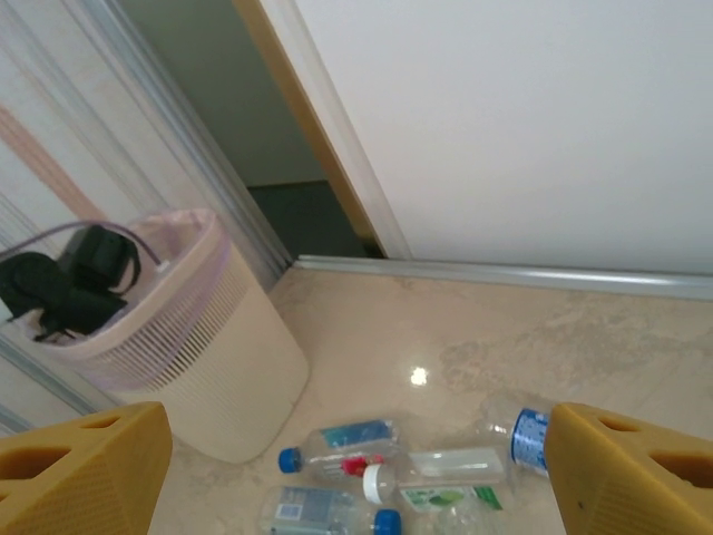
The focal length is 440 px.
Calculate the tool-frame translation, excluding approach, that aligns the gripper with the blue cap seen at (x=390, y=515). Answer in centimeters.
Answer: Shift 3.4cm to the right and 36.1cm down.
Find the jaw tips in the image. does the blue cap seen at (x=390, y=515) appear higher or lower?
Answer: The blue cap seen at (x=390, y=515) is lower in the image.
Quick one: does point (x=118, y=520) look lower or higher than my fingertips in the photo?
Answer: Point (x=118, y=520) is lower in the photo.
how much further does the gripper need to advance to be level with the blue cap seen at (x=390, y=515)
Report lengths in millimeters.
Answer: 217mm.
